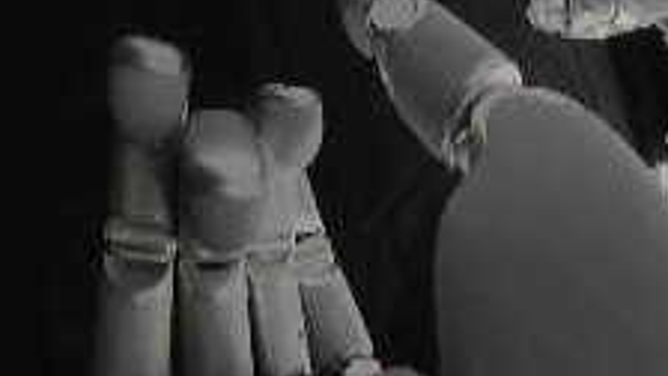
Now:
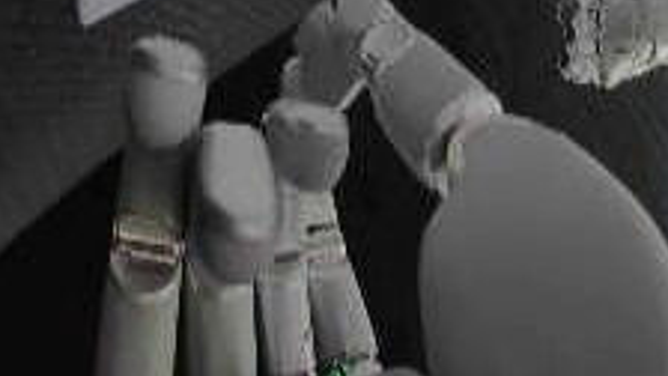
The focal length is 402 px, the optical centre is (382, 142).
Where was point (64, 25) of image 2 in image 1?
out of view
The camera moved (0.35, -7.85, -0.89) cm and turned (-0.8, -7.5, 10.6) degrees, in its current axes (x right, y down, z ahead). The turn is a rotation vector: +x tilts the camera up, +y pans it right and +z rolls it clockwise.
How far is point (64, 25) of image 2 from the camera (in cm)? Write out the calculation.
In image 1: out of view, so can't triangulate
Depth ≈ 12.1 cm
